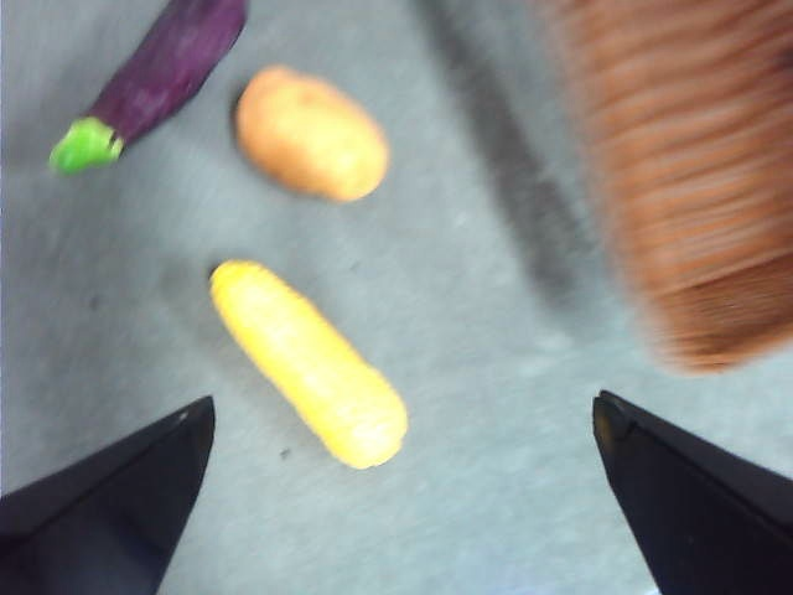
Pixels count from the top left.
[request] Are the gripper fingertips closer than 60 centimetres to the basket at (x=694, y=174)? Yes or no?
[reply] yes
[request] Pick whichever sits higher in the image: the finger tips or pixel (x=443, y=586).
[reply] the finger tips
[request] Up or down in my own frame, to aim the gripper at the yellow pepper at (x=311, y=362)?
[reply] down
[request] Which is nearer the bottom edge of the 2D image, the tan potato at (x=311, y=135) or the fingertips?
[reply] the fingertips
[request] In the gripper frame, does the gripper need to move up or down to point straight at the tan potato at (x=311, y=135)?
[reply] up
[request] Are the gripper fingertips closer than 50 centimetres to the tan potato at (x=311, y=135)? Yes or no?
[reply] yes
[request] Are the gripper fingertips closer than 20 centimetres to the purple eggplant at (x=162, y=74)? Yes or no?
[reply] no
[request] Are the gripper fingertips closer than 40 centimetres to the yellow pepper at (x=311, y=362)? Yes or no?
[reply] yes
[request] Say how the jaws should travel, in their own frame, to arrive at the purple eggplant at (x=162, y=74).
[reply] 13.4 centimetres to the left; 7.8 centimetres up; 22.0 centimetres forward
